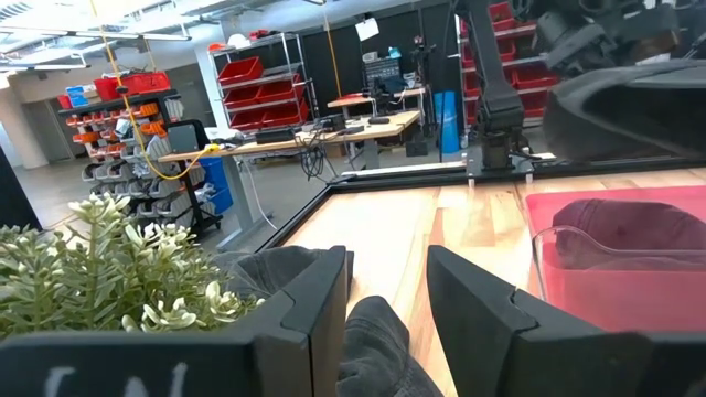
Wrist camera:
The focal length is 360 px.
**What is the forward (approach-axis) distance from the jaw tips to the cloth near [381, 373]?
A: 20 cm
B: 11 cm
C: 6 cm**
B

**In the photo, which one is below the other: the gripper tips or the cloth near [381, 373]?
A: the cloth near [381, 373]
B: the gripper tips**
A

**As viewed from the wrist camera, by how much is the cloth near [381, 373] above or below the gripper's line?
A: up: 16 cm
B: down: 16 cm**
B

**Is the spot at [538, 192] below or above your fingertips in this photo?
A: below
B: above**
B

